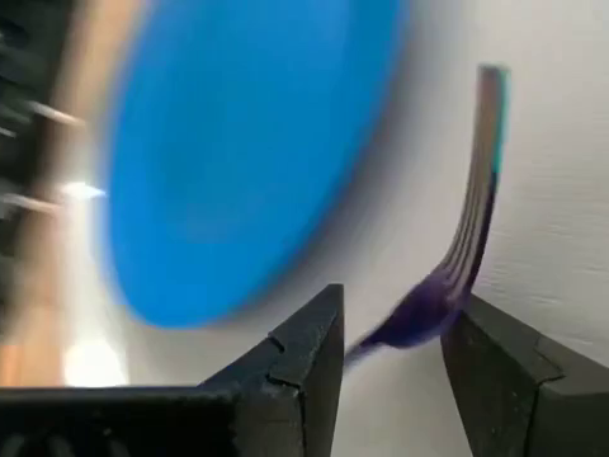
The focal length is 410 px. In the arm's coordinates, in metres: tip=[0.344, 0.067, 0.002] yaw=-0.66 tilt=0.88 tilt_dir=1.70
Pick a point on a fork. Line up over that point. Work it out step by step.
Fork: pixel (429, 309)
Where the gripper would land: (411, 298)
Offset right in the image ≈ 0.007 m
Offset up in the image ≈ -0.002 m
Image right, in the arm's axes = (cos(yaw), sin(yaw)) = (cos(-0.66), sin(-0.66)) = (0.790, -0.613)
Image up, in the arm's axes = (-sin(yaw), cos(yaw)) = (0.613, 0.790)
Move = offset right · image right + offset up · image up = 0.007 · (0.790, -0.613) + (-0.002) · (0.613, 0.790) = (0.004, -0.006) m
New position = tip + move = (0.344, 0.067) + (0.004, -0.006) = (0.348, 0.061) m
Length of the move = √(0.004² + (-0.006)²) = 0.007 m
Lined up to begin with (within 0.02 m)? 0.007 < 0.02, so yes
